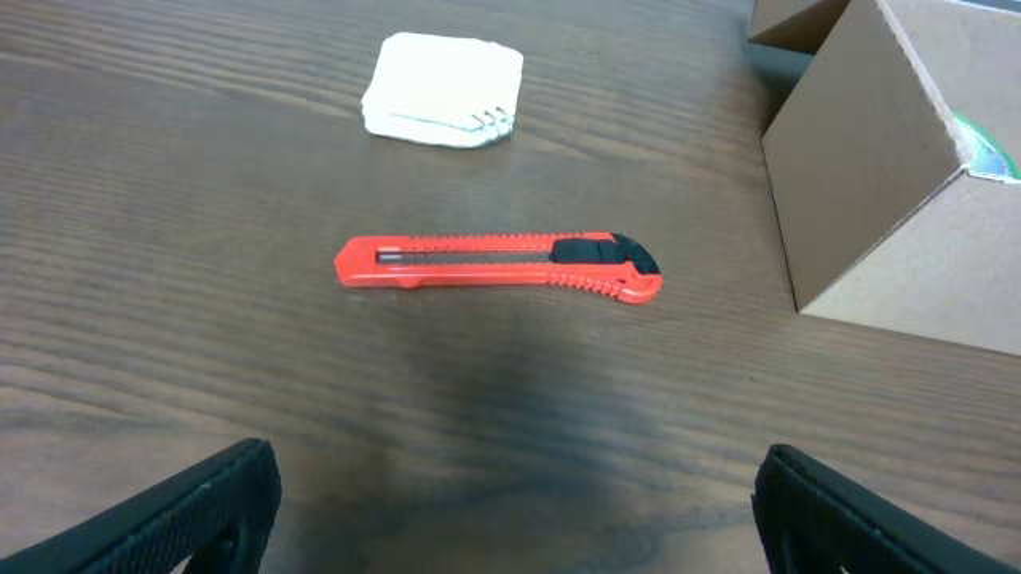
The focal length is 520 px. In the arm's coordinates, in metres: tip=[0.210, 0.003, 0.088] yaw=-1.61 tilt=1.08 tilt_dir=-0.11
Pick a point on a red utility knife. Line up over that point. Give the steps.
Red utility knife: pixel (597, 262)
Spot straight below the gripper: (472, 554)
Error right in the picture ≈ 0.049 m
Error up in the picture ≈ 0.121 m
Picture right, in the arm's axes = (cos(yaw), sin(yaw)) = (cos(-1.61), sin(-1.61)) = (-0.039, -0.999)
Picture up, in the arm's axes = (-sin(yaw), cos(yaw)) = (0.999, -0.039)
Move = error right × picture right + error up × picture up = 0.049 × (-0.039, -0.999) + 0.121 × (0.999, -0.039) = (0.119, -0.054) m
Goal = tip + move = (0.210, 0.003) + (0.119, -0.054) = (0.329, -0.051) m
Distance to move = √(0.119² + (-0.054)²) = 0.131 m
Lined up before moving (within 0.02 m)? 0.131 ≥ 0.02, so no
